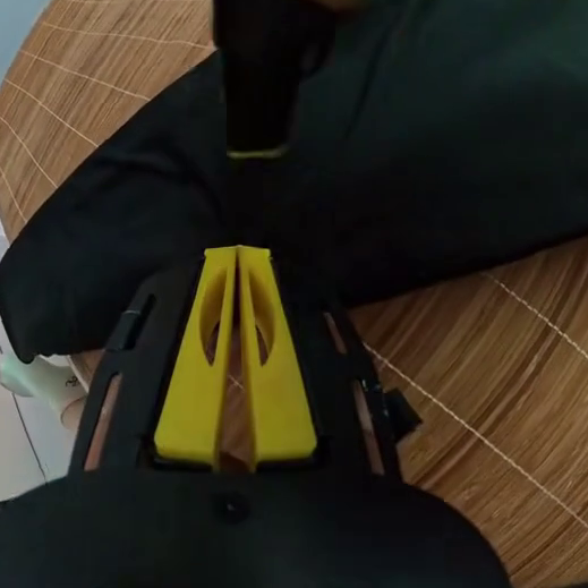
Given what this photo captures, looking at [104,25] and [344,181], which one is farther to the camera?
[104,25]

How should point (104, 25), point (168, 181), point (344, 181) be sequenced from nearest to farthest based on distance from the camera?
point (344, 181) → point (168, 181) → point (104, 25)

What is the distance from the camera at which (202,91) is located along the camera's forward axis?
8.17 inches

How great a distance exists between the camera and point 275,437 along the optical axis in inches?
2.65

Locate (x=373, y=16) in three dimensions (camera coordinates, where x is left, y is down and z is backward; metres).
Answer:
(-0.064, -0.184, -0.165)

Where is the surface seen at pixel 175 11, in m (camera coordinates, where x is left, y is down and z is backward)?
(0.131, -0.345, -0.274)

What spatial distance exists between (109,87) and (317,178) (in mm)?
334

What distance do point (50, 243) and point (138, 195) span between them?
0.429 feet

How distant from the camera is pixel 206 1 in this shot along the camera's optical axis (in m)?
0.259

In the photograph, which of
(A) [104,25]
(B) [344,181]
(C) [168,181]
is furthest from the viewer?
(A) [104,25]

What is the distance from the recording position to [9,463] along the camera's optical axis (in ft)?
3.736

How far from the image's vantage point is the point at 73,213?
25.2 cm

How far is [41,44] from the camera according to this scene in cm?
37.8

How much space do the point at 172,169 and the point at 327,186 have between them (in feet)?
0.407

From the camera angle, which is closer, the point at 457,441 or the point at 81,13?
the point at 457,441

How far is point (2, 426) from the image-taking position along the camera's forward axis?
4.050 ft

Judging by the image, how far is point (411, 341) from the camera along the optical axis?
193mm

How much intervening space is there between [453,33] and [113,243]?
0.299 meters

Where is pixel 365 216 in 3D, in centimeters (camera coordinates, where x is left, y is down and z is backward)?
(-4.0, -4.2, -17.3)

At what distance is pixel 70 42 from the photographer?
0.352 meters

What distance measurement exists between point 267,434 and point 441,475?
0.178 meters

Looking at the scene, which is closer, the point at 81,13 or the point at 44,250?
the point at 44,250

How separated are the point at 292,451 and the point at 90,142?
0.405 m
